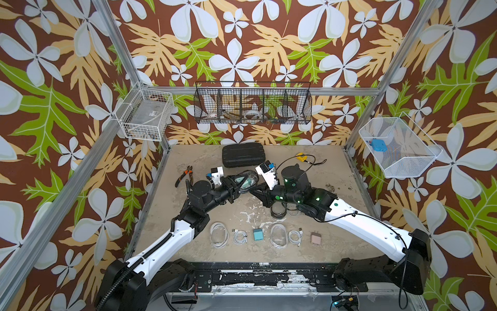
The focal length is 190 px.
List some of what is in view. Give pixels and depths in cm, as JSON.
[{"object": "white wire basket", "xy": [146, 114], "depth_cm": 87.0}, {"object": "teal charger", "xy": [258, 233], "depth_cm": 86.4}, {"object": "black hard case", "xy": [233, 155], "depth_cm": 111.7}, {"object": "pink charger", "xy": [316, 237], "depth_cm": 85.5}]
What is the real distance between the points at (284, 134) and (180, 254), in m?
0.875
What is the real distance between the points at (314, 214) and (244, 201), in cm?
50.3
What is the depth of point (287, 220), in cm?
92.5
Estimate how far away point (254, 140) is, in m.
1.238
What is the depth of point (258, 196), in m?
0.681
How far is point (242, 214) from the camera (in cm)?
94.1
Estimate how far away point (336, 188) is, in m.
1.041
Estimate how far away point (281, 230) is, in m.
0.891
